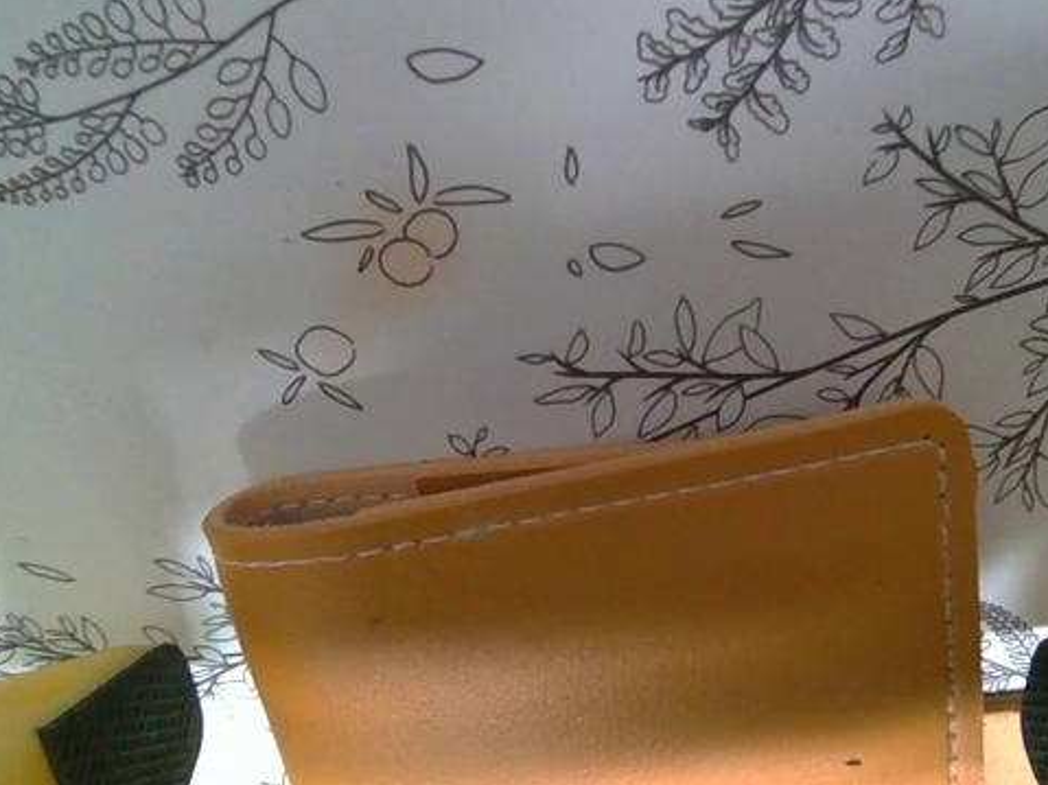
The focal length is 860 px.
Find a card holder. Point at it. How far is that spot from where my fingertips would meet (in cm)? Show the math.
Where the fingertips would meet: at (608, 680), depth ≈ 9.4 cm
Card holder: at (563, 672), depth ≈ 8.4 cm
Forward = object depth − fingertip depth = 8.4 − 9.4 = -1.0 cm
Right of the fingertips ≈ -0.5 cm
Down from the fingertips ≈ -0.5 cm
Distance = √(forward² + right² + down²) = √((-1.0)² + (-0.5)² + (-0.5)²) = 1.2 cm
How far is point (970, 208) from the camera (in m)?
0.082
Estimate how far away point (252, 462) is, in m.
0.091
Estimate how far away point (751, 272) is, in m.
0.084
